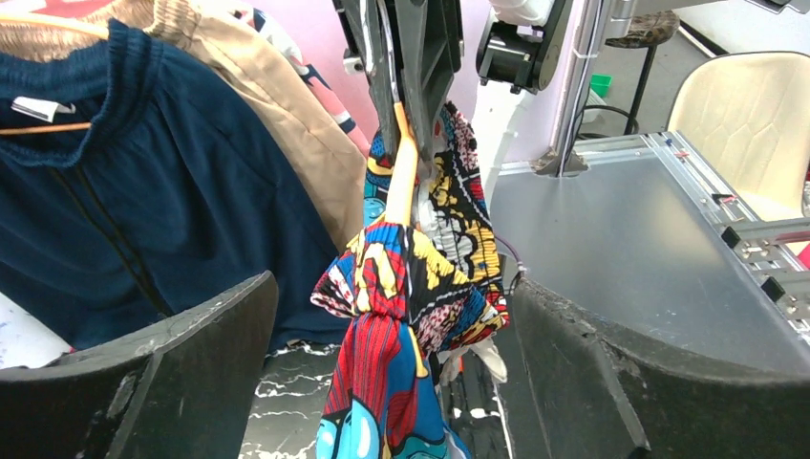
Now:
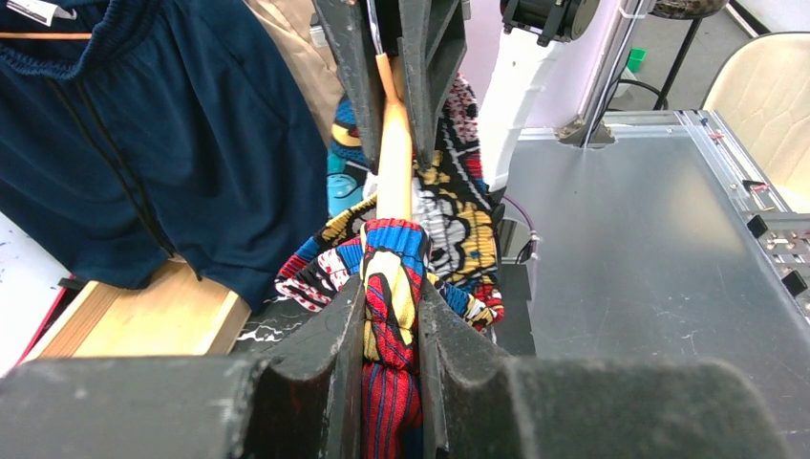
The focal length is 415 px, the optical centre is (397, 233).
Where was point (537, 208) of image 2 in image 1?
[521, 240]
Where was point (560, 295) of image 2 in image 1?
hidden
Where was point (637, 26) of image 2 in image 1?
[592, 63]
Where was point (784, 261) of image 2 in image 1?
[761, 268]
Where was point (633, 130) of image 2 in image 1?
[604, 156]
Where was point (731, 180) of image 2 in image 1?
[700, 195]
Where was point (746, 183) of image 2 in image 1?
[715, 196]
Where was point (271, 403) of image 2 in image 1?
on the gripper
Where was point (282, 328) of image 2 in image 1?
[284, 382]
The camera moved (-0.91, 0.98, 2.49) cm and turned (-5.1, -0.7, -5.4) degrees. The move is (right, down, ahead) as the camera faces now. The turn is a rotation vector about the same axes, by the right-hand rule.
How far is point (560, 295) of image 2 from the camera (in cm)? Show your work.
Same point in image 1: hidden, so can't triangulate
Depth: about 61.6 cm
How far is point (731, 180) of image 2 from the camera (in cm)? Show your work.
Same point in image 1: (700, 195)
Lens distortion: small
With the camera's turn undone = (700, 195) rotated by (5.1, 0.7, 5.4) degrees = (715, 187)
Parallax in x = 715 - 731 = -16 px
Pixels from centre = 715 - 397 = 318 px
Depth = (focal length * move right - pixels from centre * move ahead) / parallax = (415 * (-0.91) - 318 * 2.49) / (-16) = (-377.65 - 791.82) / (-16) = -1169.47 / (-16) = 73.1 cm
